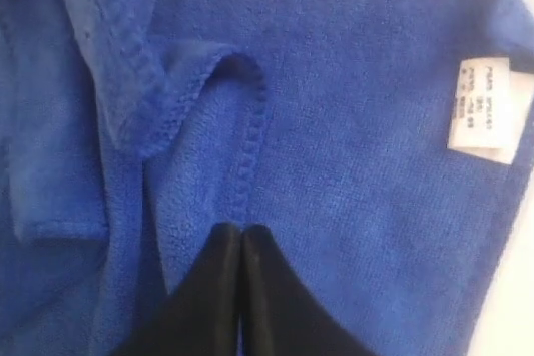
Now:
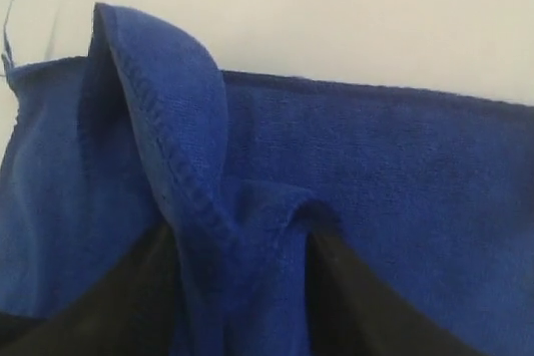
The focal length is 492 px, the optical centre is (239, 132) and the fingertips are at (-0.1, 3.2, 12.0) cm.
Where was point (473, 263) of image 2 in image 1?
[384, 114]
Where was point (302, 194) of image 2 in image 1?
[227, 48]
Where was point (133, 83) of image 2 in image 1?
out of view
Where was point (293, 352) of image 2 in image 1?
[209, 197]
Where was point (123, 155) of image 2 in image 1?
[40, 7]
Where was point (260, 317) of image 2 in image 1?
[180, 168]
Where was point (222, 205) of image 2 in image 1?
[149, 49]
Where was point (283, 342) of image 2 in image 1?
[201, 191]
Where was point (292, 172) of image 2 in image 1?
[221, 32]
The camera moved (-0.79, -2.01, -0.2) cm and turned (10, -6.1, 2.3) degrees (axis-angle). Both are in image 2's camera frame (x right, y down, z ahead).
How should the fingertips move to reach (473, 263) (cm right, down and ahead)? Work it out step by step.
Same point in image 1: (384, 114)
Lens distortion: small
Corrected for the turn = (384, 114) rotated by (-10, 6.1, -2.3) degrees = (445, 194)
Parallax in y = 194 - 263 = -69 px
Pixels from centre = 194 - 132 = 62 px
Depth = (focal length * move down - pixels from centre * move ahead) / parallax = (492 * (-2.01) - 62 * (-0.2)) / (-69) = (-988.92 - (-12.4)) / (-69) = -976.52 / (-69) = 14.2 cm
Right of the camera = (x - centre x) * depth / focal length = (473 - 239) * 14.2 / 492 = 6.8 cm
Down from the camera = (y - centre y) * depth / focal length = (263 - 132) * 14.2 / 492 = 3.8 cm
Offset = (right, down, depth) - fingertips = (6.8, 3.8, 14.2) - (-0.1, 3.2, 12.0) = (6.9, 0.6, 2.2) cm
Between the fingers? no
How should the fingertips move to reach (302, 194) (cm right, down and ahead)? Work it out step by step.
Same point in image 1: (227, 48)
Lens distortion: small
Corrected for the turn = (227, 48) rotated by (-10, 6.1, -2.3) degrees = (278, 134)
Parallax in y = 134 - 194 = -60 px
Pixels from centre = 134 - 132 = 2 px
Depth = (focal length * move down - pixels from centre * move ahead) / parallax = (492 * (-2.01) - 2 * (-0.2)) / (-60) = (-988.92 - (-0.4)) / (-60) = -988.52 / (-60) = 16.5 cm
Right of the camera = (x - centre x) * depth / focal length = (302 - 239) * 16.5 / 492 = 2.1 cm
Down from the camera = (y - centre y) * depth / focal length = (194 - 132) * 16.5 / 492 = 2.1 cm
Offset = (right, down, depth) - fingertips = (2.1, 2.1, 16.5) - (-0.1, 3.2, 12.0) = (2.2, -1.1, 4.5) cm
Between the fingers? no
